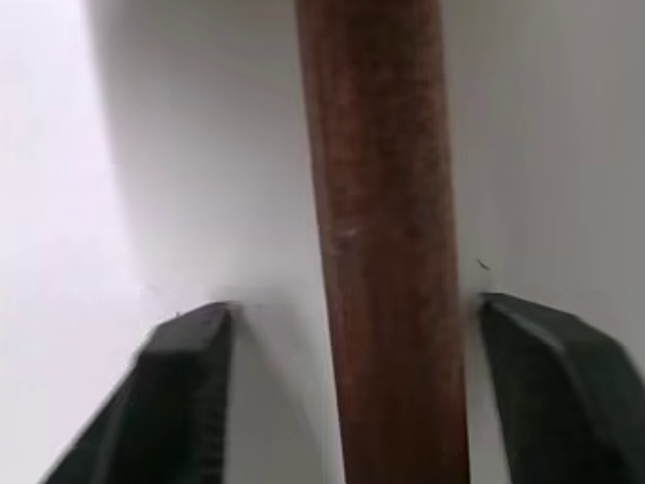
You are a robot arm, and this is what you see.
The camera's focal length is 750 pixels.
Operator: how far away is the point at (401, 161) from the camera in this shot
Robot: 0.067m
Operator: Please report the distance between the lens and the wooden pole @ (383, 295).
Robot: 0.070m
Operator: Find the real distance, not the image one, between the point at (328, 72) and the wooden pole @ (383, 295).
Robot: 0.021m
Operator: Let me check the distance from the point at (422, 252) to the point at (522, 441).
Robot: 0.028m
Operator: the depth at the point at (589, 242)?
Robot: 0.106m
Operator: How much is the distance from the point at (401, 133) to the point at (589, 242)?
Robot: 0.051m
